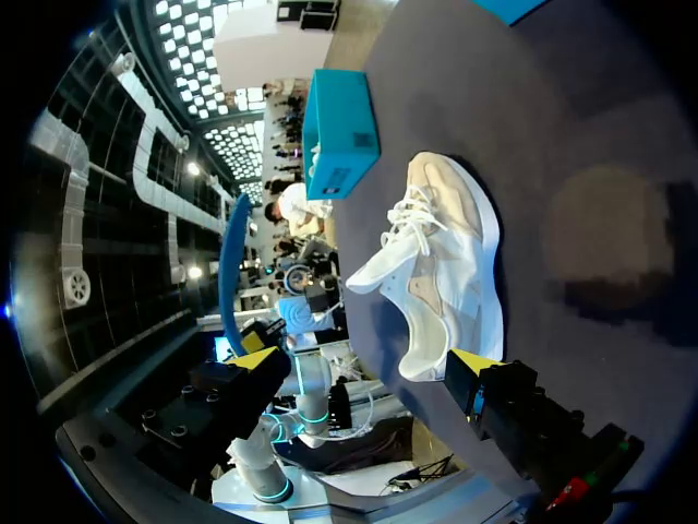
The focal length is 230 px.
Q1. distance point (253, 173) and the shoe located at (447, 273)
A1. 869.8 centimetres

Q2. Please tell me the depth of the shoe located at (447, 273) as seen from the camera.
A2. 21.7 centimetres

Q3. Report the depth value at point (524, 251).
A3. 19.9 centimetres

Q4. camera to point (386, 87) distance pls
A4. 39.4 centimetres

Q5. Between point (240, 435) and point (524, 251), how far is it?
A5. 26.7 centimetres

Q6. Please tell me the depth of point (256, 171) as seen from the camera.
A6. 709.9 centimetres

